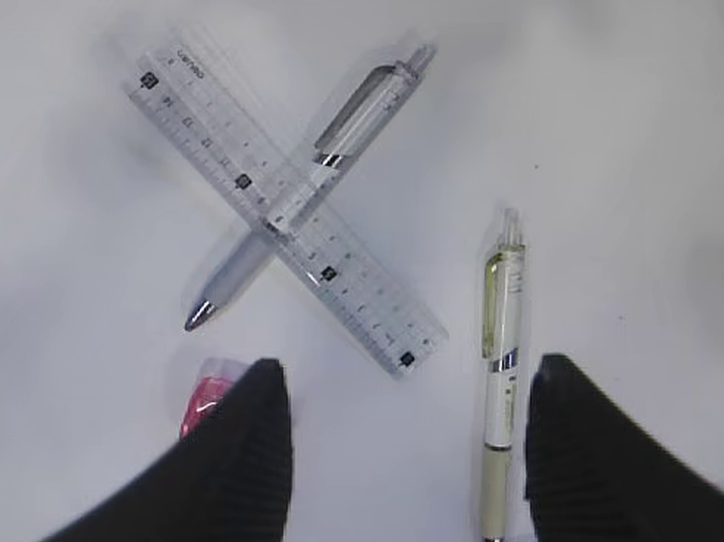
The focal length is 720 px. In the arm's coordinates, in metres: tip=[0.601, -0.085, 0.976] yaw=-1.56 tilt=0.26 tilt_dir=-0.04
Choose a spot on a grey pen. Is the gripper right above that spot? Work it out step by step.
Grey pen: pixel (389, 84)
Spot straight below the gripper: (393, 213)
Offset right in the image ≈ -0.001 m
Offset up in the image ≈ 0.053 m
Image right, in the arm's axes = (cos(yaw), sin(yaw)) = (cos(-1.56), sin(-1.56)) = (0.011, -1.000)
Image up, in the arm's axes = (-sin(yaw), cos(yaw)) = (1.000, 0.011)
Move = offset right × image right + offset up × image up = -0.001 × (0.011, -1.000) + 0.053 × (1.000, 0.011) = (0.053, 0.002) m
Target = tip + move = (0.601, -0.085) + (0.053, 0.002) = (0.654, -0.083) m
Length of the move = √(0.053² + 0.002²) = 0.053 m
Lined up (within 0.02 m)? 0.053 ≥ 0.02, so no
